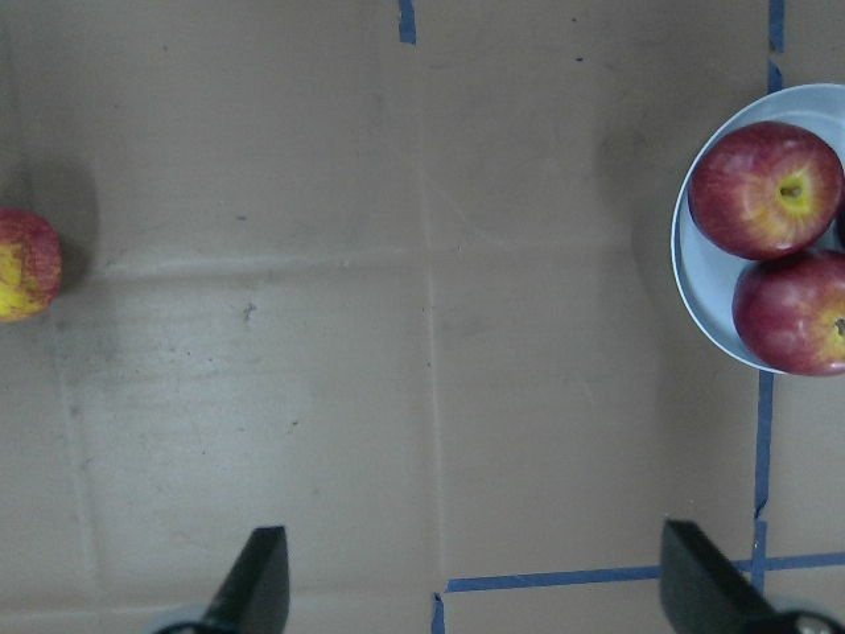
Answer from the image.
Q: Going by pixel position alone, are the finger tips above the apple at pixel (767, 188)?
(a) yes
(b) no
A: (b)
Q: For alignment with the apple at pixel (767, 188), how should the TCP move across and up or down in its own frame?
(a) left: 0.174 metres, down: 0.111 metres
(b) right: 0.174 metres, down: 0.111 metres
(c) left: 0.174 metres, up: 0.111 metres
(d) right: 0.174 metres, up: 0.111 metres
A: (d)
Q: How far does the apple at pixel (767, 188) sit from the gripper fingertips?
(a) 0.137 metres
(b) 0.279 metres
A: (b)
